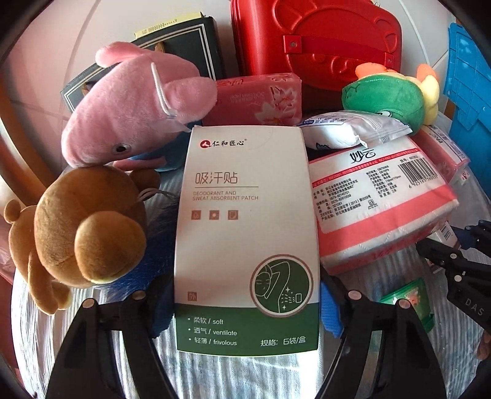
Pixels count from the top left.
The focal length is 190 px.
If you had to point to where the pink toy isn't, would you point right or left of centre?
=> right
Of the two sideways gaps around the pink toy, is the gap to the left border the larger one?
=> no
